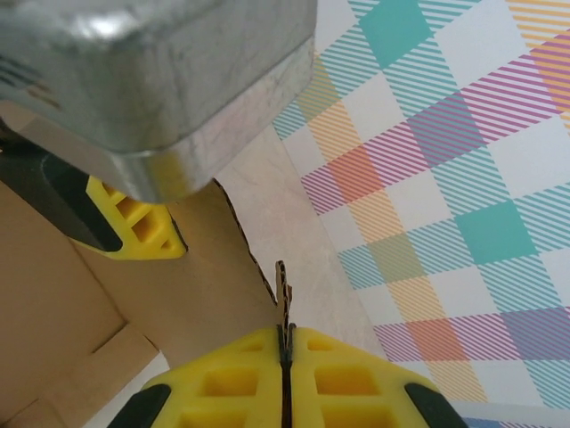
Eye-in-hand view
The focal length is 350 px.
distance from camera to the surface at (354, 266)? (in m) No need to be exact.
0.72 m

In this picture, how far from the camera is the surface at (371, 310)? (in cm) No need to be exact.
73 cm

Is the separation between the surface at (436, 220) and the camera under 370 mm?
no

